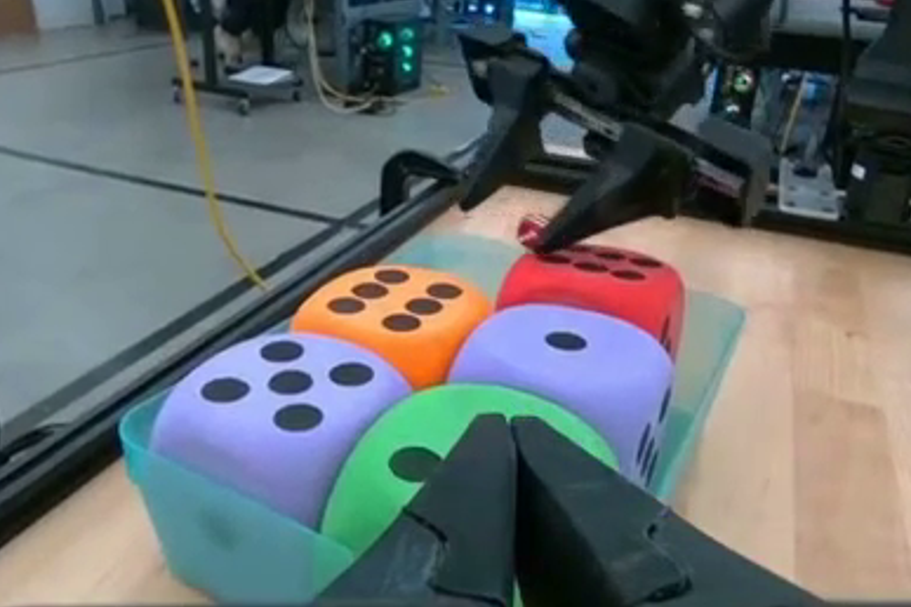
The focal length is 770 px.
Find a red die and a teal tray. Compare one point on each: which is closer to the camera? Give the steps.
Red die: pixel (601, 278), depth ≈ 33.9 cm
Teal tray: pixel (245, 556), depth ≈ 25.7 cm
Depths: 25.7 < 33.9
Closer to the camera: teal tray
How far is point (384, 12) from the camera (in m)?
4.740
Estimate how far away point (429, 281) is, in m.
0.359
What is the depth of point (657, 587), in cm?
6.0
